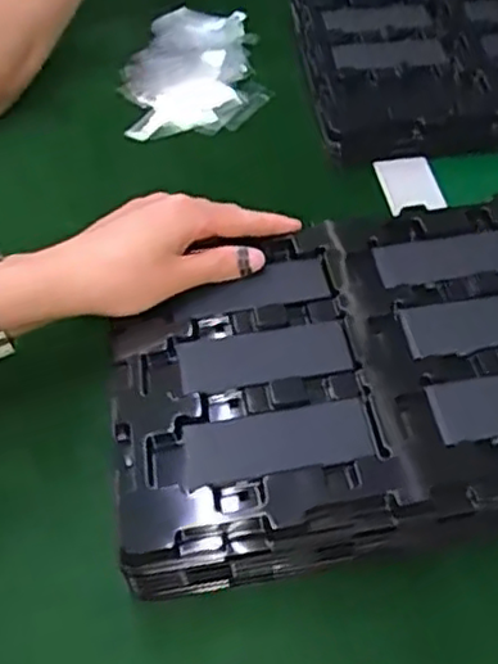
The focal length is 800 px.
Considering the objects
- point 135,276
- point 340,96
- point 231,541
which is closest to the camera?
point 231,541

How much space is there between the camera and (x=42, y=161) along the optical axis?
2.339ft

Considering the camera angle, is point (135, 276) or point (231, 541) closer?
point (231, 541)

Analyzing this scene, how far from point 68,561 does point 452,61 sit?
490mm

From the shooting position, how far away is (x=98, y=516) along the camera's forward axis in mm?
429

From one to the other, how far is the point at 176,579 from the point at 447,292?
225mm

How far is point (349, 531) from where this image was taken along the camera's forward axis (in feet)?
1.222

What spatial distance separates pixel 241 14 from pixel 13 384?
17.60 inches

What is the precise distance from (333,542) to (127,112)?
44.0cm

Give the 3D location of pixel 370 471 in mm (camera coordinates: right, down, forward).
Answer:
(59, 68, 381)

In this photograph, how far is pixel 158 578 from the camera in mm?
376

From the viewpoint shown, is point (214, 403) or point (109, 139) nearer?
point (214, 403)

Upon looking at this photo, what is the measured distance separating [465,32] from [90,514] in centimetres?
50.2

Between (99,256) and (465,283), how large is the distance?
0.214 m

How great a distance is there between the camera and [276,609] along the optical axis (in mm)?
390

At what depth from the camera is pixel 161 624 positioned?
0.390 metres

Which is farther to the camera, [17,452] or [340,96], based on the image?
[340,96]

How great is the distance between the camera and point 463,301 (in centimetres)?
46.2

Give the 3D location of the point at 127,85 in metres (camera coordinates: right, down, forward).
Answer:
(-0.101, -0.207, 0.680)

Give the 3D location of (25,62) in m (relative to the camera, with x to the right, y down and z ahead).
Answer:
(-0.177, -0.214, 0.646)

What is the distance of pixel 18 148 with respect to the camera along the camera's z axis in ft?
2.273

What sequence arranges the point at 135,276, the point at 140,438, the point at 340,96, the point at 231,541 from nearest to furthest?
the point at 231,541
the point at 140,438
the point at 135,276
the point at 340,96

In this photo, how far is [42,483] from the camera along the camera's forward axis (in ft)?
1.462
